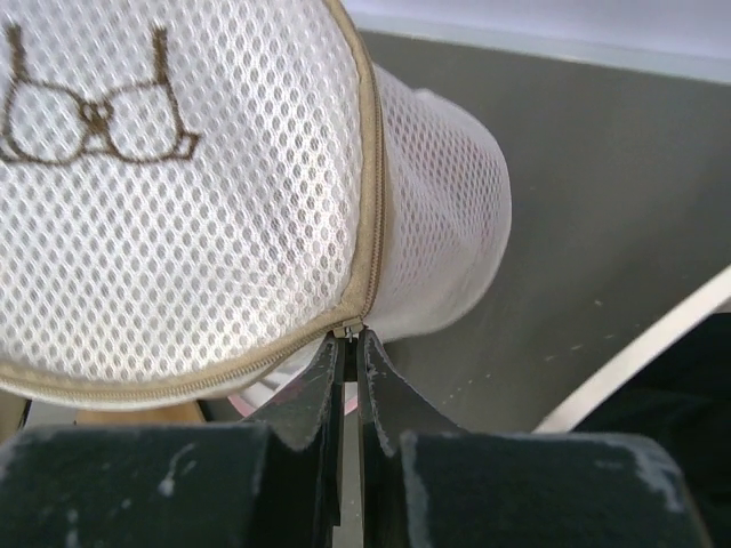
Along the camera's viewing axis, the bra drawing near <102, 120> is 13 centimeters out.
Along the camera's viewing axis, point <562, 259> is 39 centimeters out.
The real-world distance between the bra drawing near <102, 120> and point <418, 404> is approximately 12 centimeters.
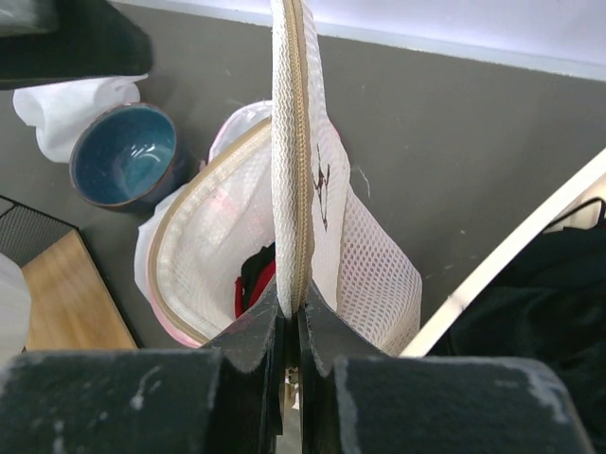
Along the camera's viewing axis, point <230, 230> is 27 centimeters out.
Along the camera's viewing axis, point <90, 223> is 49 centimeters out.
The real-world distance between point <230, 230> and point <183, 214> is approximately 4 centimeters.
